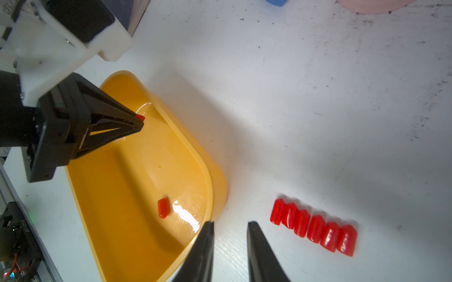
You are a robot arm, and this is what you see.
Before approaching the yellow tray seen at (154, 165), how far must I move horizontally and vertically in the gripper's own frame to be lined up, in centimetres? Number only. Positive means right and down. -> -11.4, 5.5
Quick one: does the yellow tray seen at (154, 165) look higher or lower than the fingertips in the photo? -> higher
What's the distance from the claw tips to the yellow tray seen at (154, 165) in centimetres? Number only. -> 19.0
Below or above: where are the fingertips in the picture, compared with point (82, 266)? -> above
